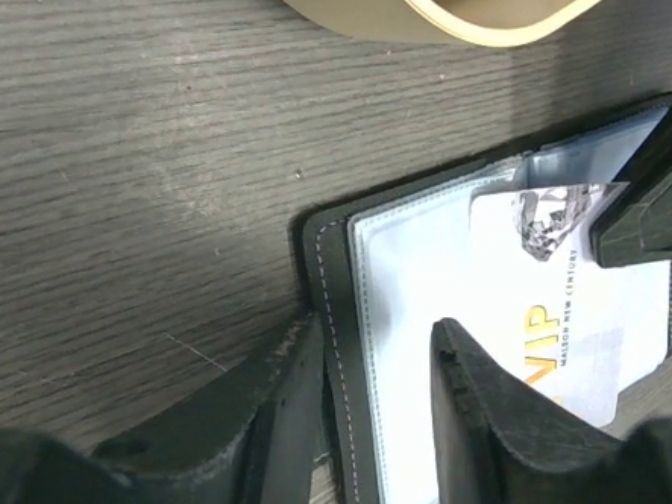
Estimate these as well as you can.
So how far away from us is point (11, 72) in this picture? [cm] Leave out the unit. 10.6
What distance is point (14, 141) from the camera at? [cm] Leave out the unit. 10.9
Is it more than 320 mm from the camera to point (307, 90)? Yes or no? No.
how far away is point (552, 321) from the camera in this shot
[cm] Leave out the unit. 19.1
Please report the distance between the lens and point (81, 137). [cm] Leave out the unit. 11.4
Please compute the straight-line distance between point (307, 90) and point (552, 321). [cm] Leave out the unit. 10.3
